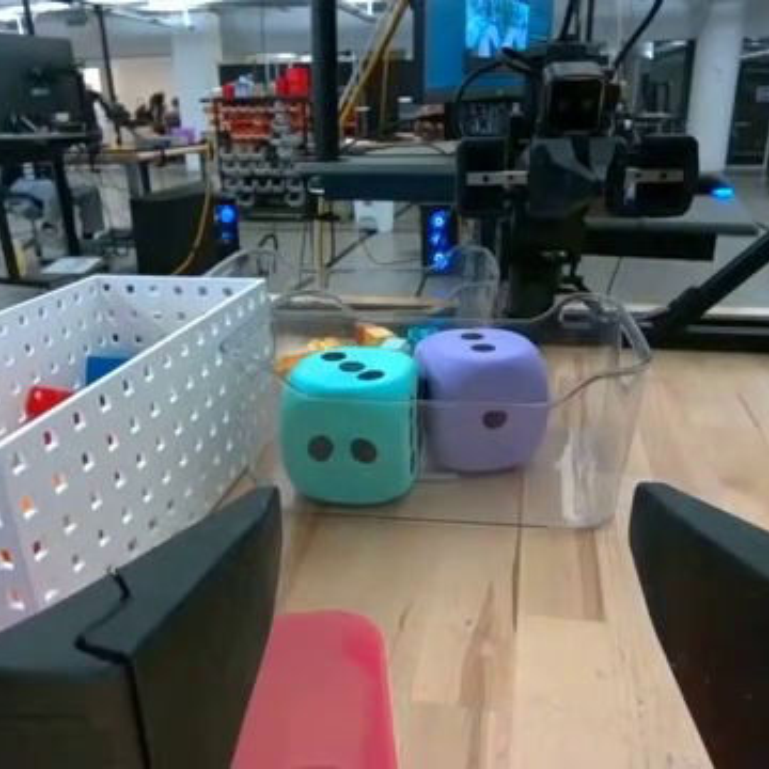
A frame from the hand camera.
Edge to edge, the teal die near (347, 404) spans 8.2 cm.
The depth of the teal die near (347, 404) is 41.2 cm.
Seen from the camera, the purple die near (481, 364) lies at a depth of 45.3 cm.
